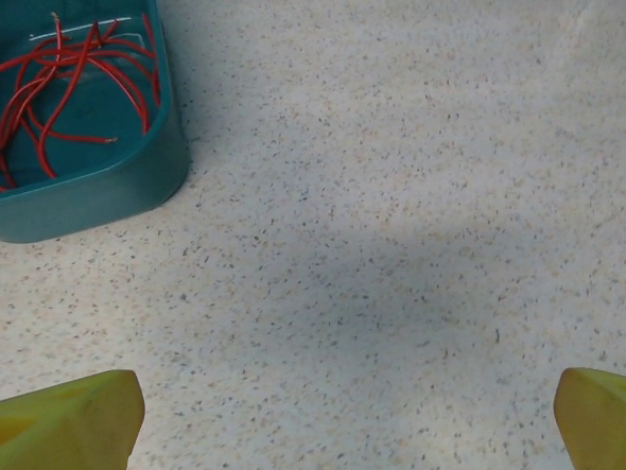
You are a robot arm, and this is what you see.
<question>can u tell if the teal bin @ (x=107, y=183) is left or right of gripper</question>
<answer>Left.</answer>
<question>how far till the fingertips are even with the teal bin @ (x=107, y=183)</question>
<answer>15.7 cm.</answer>
